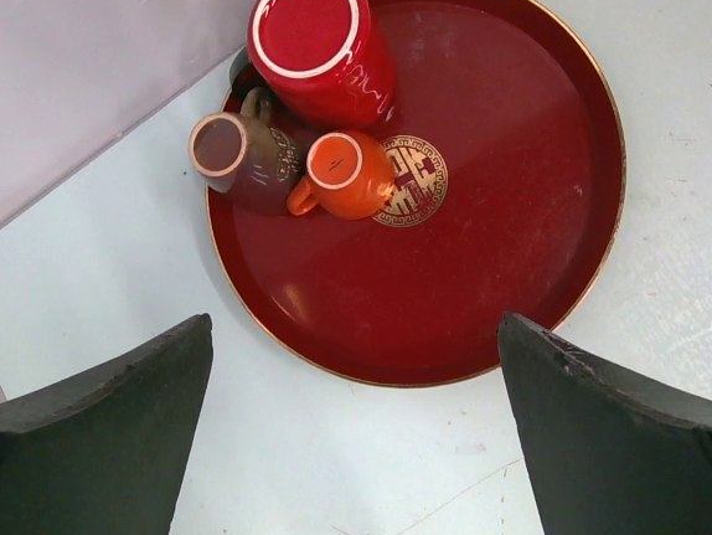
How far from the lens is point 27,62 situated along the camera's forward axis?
327mm

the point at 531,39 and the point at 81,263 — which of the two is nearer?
the point at 531,39

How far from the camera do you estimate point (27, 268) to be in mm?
451

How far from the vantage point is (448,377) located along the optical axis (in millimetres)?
338

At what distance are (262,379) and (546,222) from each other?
249 millimetres

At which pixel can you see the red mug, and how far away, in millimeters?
[320, 41], 297 millimeters

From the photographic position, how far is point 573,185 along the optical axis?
340 mm

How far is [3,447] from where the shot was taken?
2.49 inches

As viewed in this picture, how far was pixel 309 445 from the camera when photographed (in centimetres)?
38.2

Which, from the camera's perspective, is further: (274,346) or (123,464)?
(274,346)

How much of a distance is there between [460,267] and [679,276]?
0.147 meters

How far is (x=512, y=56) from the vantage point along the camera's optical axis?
35.3 centimetres

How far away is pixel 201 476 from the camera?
40.2cm

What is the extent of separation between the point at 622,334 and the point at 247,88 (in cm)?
32.2

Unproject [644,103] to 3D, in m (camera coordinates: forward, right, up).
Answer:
(0.335, 0.202, 0.115)

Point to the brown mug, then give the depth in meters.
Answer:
[240,155], 0.306 meters

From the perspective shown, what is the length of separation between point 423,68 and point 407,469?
0.999ft

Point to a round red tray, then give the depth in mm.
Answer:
(494, 215), 353 mm

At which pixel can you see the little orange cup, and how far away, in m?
[342,174], 0.324 m

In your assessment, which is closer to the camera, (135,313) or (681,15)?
(681,15)

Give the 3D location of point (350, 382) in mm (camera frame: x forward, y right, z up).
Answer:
(376, -4, -90)
